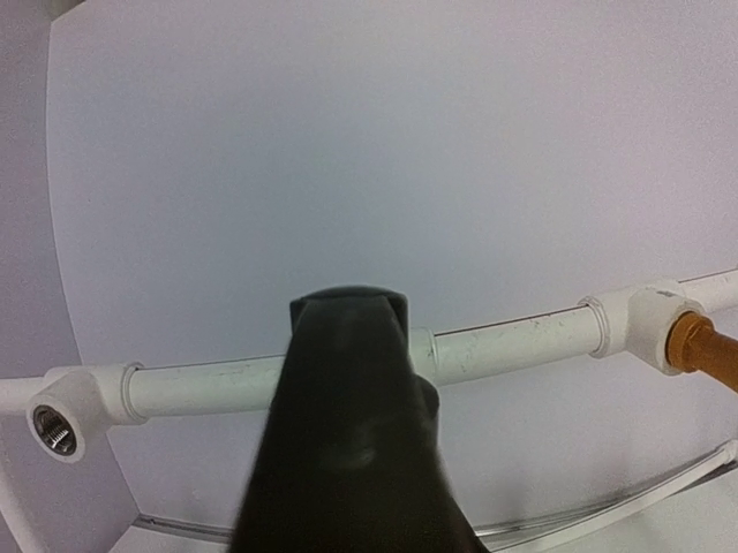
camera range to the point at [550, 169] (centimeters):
43.0
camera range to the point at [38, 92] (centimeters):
46.2
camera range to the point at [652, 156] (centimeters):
40.8
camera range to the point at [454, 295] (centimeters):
46.7
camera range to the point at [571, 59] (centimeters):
40.2
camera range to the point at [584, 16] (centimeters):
38.7
